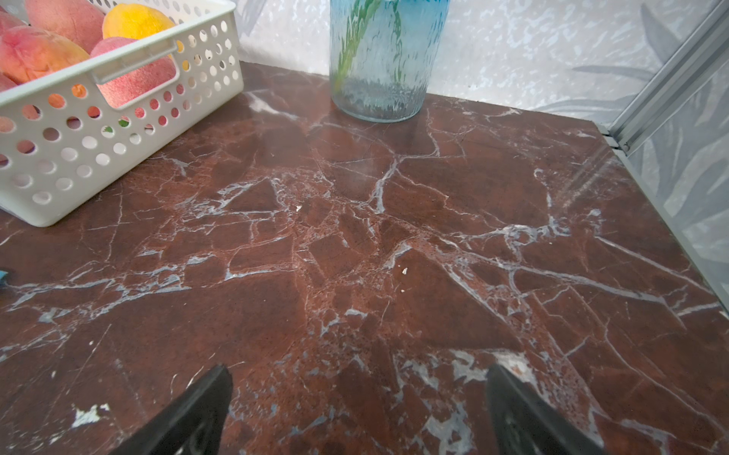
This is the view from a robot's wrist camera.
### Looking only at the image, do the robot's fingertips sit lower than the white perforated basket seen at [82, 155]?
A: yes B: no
A

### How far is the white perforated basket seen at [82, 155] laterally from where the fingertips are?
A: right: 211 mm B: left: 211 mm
B

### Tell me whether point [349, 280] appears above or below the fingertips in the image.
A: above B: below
A

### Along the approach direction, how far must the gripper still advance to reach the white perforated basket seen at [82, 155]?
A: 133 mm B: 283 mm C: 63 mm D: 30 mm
A

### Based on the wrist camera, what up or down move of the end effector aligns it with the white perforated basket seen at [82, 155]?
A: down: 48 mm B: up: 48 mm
B

